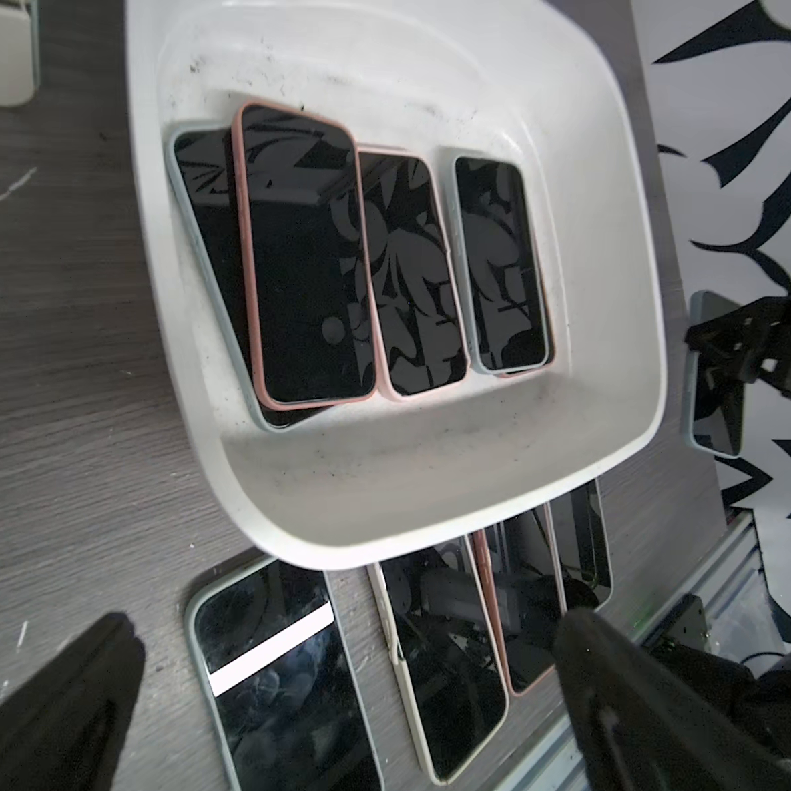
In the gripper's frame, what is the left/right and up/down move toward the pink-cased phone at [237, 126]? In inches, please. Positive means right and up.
-2.0, 3.8
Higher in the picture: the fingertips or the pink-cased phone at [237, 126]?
the pink-cased phone at [237, 126]
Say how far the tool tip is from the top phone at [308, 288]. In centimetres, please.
17.3
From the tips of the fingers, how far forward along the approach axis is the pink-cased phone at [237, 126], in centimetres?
19.0
